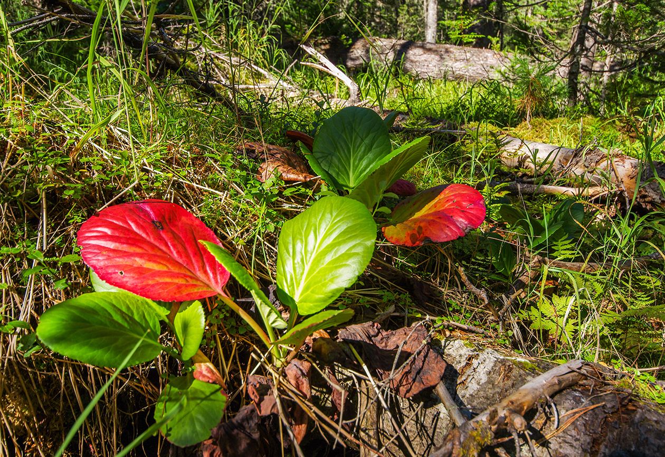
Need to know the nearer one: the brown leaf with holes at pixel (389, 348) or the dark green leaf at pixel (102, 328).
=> dark green leaf
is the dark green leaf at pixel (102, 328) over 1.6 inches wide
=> Yes.
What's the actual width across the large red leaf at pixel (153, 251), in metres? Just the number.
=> 0.127
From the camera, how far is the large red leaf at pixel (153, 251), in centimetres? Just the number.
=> 58.3
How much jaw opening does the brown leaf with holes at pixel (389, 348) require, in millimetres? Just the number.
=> 87
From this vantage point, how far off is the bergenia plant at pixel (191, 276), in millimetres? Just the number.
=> 580
